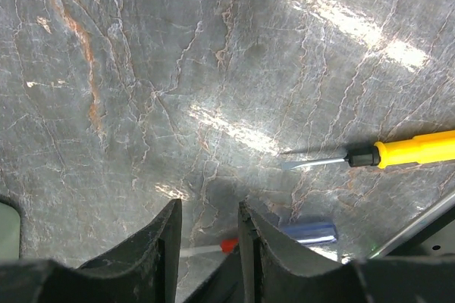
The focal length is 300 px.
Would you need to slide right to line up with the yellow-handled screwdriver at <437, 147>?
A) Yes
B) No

A)

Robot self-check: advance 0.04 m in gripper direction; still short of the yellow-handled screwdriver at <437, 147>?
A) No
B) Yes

B)

